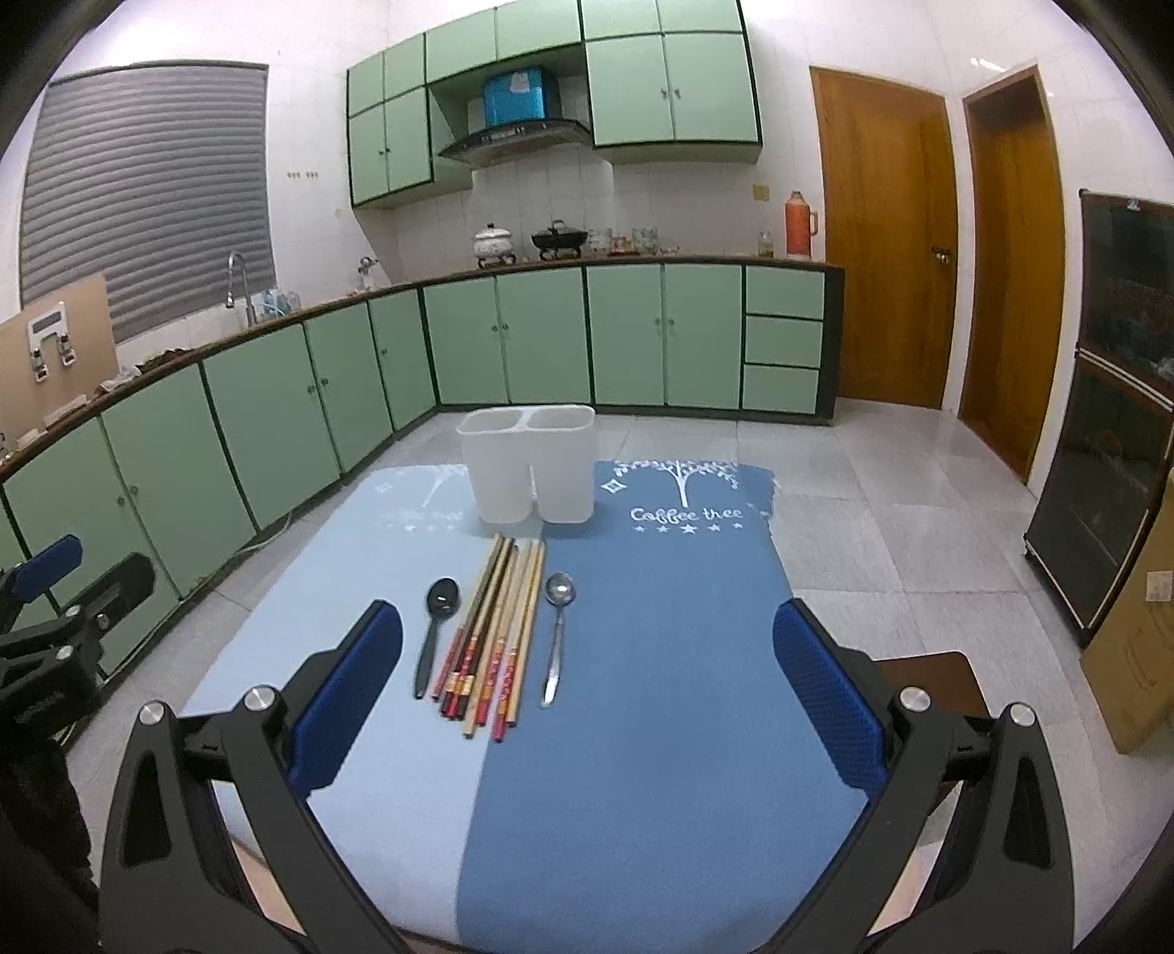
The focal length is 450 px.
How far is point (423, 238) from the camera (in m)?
2.557
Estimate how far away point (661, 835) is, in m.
0.211
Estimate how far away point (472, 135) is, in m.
1.744
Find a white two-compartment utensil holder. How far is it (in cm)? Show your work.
Pixel: (523, 455)
Endpoints: (468, 468), (594, 462)
Size in pixels = √((594 - 468)² + (468 - 462)²) = 126 px
Real size ≈ 14.3 cm
Distance from the camera = focal length × real size / size in pixels = 450 × 14.3 / 126 = 51.1 cm
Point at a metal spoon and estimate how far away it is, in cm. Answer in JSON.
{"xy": [560, 588], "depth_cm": 42.2}
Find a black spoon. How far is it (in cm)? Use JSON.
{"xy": [442, 601], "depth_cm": 40.4}
